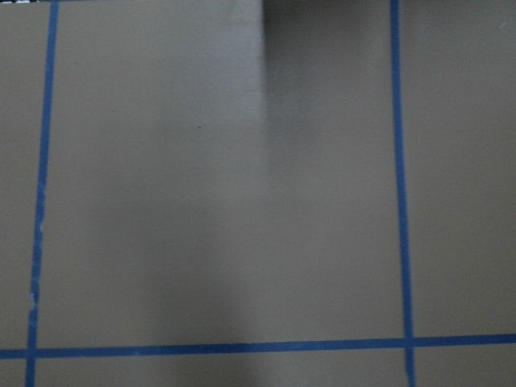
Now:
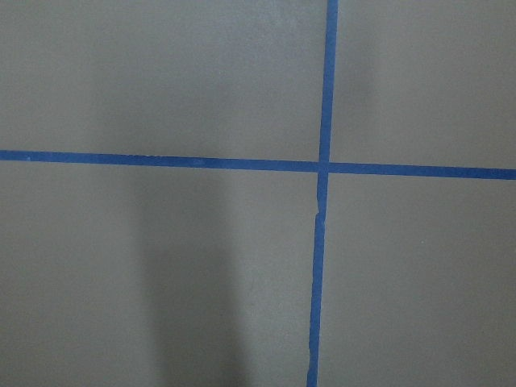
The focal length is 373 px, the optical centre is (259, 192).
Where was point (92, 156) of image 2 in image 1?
[189, 344]
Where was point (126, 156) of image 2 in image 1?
[222, 341]
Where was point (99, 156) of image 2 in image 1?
[196, 343]
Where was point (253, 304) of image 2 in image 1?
out of view
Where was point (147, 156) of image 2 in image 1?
[241, 340]
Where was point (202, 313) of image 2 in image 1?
out of view
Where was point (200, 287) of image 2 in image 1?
out of view
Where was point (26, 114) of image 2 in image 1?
[127, 309]
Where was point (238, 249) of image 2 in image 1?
out of view
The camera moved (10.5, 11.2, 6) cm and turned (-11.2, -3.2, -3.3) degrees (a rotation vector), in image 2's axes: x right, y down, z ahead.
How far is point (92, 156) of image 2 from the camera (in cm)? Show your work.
Same point in image 1: (189, 344)
Lens distortion: small
Without the rotation = (189, 344) rotated by (11.2, 3.2, 3.3) degrees = (208, 260)
Shift in x = 208 − 92 = 116 px
Pixels from centre = 208 − 259 = -51 px
Depth = (focal length × move right − pixels from centre × move ahead) ÷ shift = (373 × 10.5 − (-51) × 6) ÷ 116 = (3916.5 − (-306)) ÷ 116 = 4222.5 ÷ 116 = 36.4 cm
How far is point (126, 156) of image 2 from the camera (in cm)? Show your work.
Same point in image 1: (222, 341)
Lens distortion: small
Without the rotation = (222, 341) rotated by (11.2, 3.2, 3.3) degrees = (238, 260)
Shift in x = 238 − 126 = 112 px
Pixels from centre = 238 − 259 = -21 px
Depth = (focal length × move right − pixels from centre × move ahead) ÷ shift = (373 × 10.5 − (-21) × 6) ÷ 112 = (3916.5 − (-126)) ÷ 112 = 4042.5 ÷ 112 = 36.1 cm
